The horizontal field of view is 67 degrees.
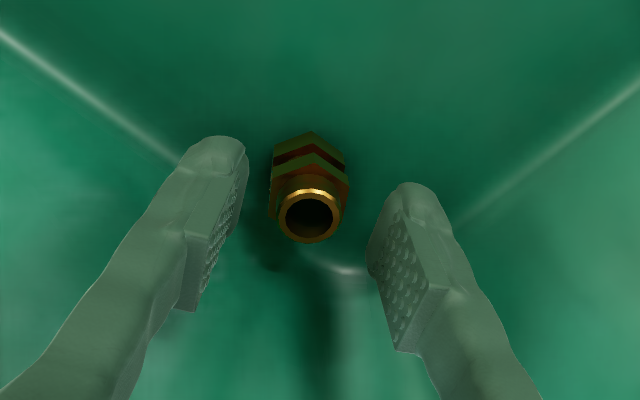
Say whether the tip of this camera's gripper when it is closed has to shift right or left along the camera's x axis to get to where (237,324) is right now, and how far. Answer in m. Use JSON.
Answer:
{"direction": "left", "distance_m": 0.023}

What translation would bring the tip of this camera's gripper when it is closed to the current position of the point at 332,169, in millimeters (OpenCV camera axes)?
(7, -12, 16)

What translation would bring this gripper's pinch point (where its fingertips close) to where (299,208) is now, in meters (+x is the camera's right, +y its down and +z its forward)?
(-0.004, 0.001, 0.026)

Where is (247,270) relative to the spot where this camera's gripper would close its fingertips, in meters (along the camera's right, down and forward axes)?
(-0.022, 0.022, 0.028)

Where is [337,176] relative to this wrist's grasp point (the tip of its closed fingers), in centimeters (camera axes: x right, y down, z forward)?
(0.8, -1.0, 1.5)

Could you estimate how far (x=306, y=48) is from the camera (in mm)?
151

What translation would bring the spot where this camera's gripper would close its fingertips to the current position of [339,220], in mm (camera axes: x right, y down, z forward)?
(9, 4, 10)

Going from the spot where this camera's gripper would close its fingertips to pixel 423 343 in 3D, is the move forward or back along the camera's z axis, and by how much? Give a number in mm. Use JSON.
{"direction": "back", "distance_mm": 27}

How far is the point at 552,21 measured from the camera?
15.1 cm

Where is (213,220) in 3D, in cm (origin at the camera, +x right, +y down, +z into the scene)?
(-2.2, 0.4, 10.0)

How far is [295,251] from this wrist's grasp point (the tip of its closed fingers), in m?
0.054

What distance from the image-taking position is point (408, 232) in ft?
0.388

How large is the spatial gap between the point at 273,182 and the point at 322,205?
2.1 cm

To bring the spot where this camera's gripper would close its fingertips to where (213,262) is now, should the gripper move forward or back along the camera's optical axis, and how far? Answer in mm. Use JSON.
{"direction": "back", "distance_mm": 25}

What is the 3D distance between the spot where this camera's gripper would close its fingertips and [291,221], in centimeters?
1.8

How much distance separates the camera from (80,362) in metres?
0.066

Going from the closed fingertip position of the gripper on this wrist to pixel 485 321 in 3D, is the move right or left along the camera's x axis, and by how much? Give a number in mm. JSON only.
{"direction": "right", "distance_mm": 37}

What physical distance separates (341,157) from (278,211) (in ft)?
0.117

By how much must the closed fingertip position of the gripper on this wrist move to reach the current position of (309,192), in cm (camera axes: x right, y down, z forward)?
(0.0, -0.4, 0.4)

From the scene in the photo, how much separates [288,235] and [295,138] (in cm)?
3.7
